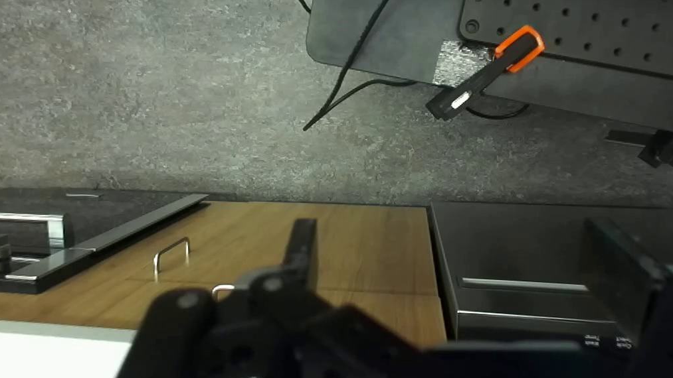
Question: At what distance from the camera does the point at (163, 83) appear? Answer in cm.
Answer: 139.0

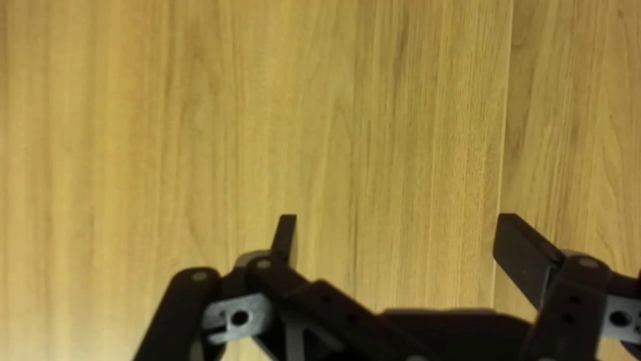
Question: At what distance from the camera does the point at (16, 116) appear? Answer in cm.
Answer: 31.2

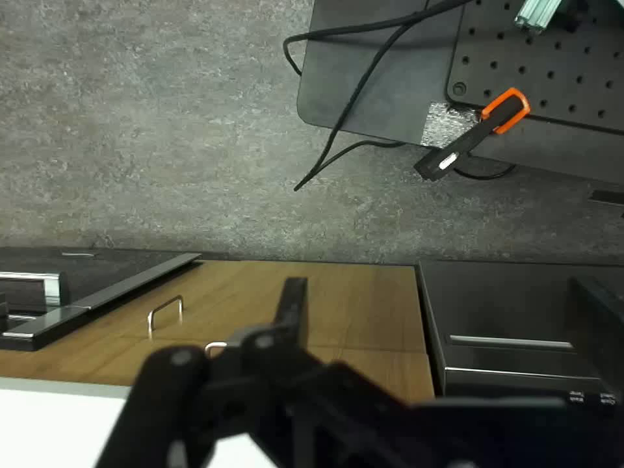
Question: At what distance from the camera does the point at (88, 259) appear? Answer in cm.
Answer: 122.3

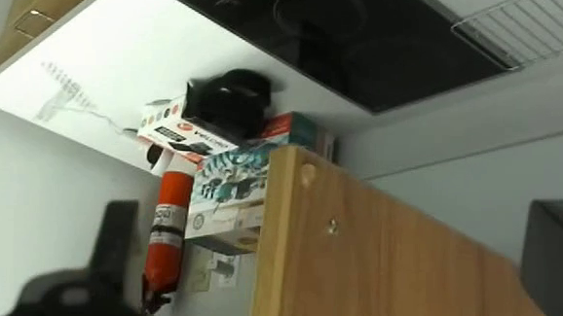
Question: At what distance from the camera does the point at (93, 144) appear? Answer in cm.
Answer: 176.2

